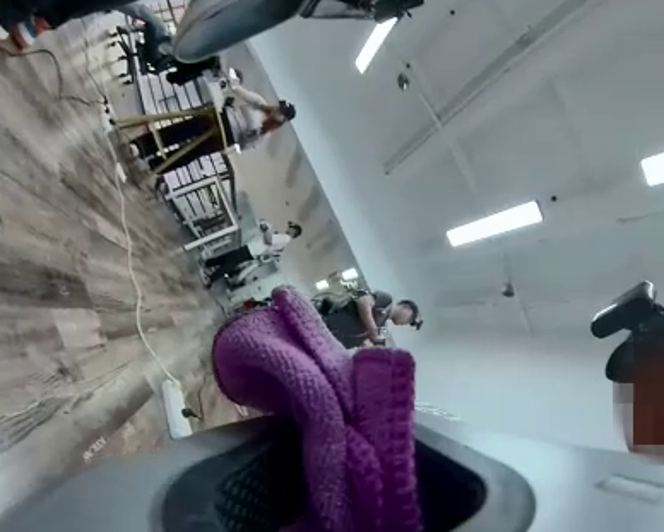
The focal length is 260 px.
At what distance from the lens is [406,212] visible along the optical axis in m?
4.049

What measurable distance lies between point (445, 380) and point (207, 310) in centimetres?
271.8

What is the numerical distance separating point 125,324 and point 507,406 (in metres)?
2.718

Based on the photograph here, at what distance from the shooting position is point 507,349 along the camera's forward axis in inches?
100.99

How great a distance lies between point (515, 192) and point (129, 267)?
332.3 cm

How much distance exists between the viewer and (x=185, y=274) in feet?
7.331

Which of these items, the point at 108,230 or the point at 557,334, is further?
the point at 557,334

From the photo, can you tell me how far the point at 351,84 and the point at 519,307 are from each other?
399.6cm

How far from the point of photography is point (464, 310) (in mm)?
3509

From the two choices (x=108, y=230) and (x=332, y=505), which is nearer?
(x=332, y=505)

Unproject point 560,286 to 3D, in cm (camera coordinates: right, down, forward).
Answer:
(242.6, 18.2, 220.7)

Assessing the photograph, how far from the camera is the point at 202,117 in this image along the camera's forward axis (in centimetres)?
161.5

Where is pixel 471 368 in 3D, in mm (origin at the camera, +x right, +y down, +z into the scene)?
(1599, 1165, 2611)

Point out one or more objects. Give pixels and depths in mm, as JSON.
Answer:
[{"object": "cloth", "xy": [339, 488], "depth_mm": 65}]

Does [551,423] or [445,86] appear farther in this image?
[445,86]

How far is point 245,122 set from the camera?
2.077 meters

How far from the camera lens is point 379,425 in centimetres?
7.0

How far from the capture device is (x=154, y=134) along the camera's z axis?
145.5 centimetres
